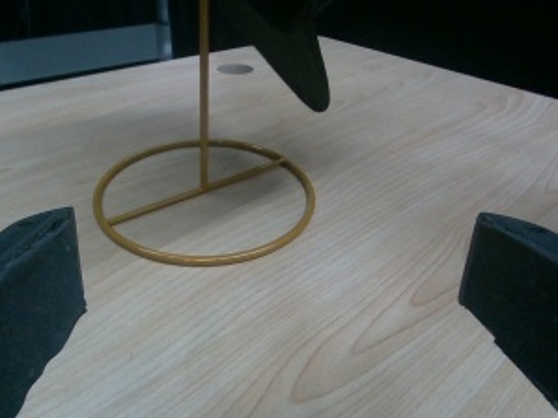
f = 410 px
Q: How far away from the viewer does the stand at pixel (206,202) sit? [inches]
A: Estimated at 11.4 inches.
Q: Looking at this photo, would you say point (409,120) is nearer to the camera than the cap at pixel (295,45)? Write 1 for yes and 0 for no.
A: 0
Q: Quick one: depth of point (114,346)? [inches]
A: Approximately 7.3 inches.
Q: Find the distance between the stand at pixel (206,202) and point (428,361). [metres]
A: I'd say 0.170 metres.
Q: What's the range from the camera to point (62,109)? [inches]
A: I'd say 16.1 inches.
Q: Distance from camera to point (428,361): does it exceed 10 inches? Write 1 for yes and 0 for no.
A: 0
